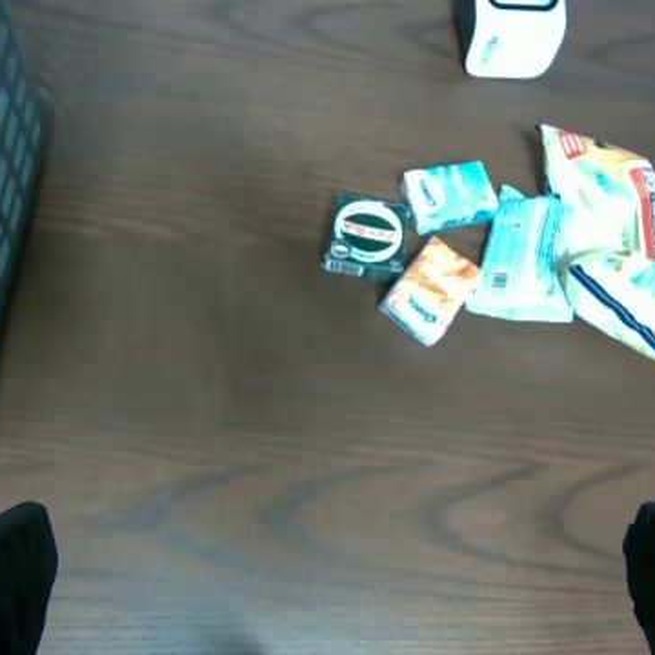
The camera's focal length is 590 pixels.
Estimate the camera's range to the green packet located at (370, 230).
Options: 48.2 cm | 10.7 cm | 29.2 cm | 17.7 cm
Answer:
48.2 cm
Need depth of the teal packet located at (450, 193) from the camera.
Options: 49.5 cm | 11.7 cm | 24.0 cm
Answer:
49.5 cm
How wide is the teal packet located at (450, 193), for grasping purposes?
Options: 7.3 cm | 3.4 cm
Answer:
7.3 cm
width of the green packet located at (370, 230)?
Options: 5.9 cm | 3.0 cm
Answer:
5.9 cm
